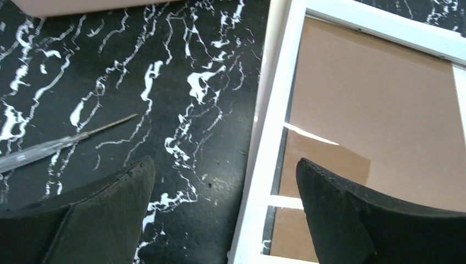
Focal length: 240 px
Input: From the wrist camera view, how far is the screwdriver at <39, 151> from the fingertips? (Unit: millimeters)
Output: 188 millimeters
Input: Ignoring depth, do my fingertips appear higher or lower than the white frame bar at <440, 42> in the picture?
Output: lower
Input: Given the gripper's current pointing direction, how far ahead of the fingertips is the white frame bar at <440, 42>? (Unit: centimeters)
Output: 22.8 centimeters
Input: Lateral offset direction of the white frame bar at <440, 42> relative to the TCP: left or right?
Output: right
